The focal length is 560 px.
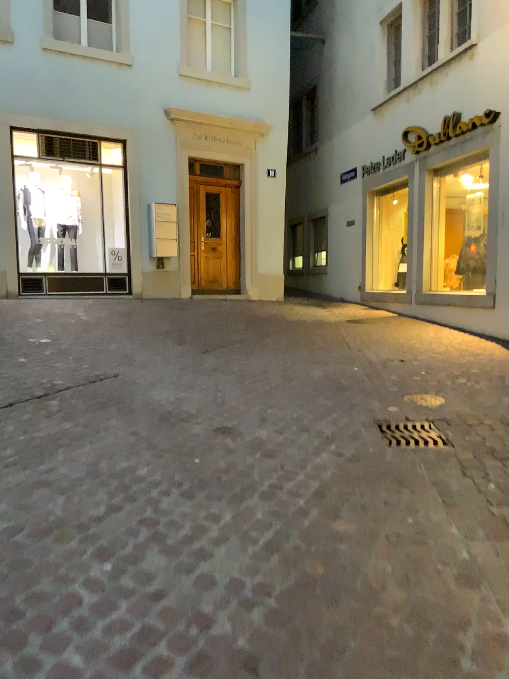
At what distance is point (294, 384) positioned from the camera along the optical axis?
4.76 meters

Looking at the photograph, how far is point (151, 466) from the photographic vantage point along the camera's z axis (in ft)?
9.53

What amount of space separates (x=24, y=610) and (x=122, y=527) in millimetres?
550

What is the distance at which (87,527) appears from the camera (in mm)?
2273

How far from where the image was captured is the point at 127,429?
3.41 m

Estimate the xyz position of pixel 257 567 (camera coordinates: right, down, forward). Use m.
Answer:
(0.01, 0.86, 2.06)

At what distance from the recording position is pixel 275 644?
5.55 ft

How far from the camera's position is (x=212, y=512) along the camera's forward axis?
2471 mm

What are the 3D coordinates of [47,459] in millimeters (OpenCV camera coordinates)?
(-1068, 658, 2916)

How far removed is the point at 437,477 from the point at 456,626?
1161 millimetres

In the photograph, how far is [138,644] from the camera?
1660 millimetres

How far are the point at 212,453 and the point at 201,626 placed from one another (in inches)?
54.7

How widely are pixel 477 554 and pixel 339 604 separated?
0.70 m

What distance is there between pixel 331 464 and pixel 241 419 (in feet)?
2.82

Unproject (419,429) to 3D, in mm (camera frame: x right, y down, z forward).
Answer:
(1080, 637, 3668)

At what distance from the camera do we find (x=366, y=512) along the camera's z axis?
2.53 m

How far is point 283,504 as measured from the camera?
101 inches
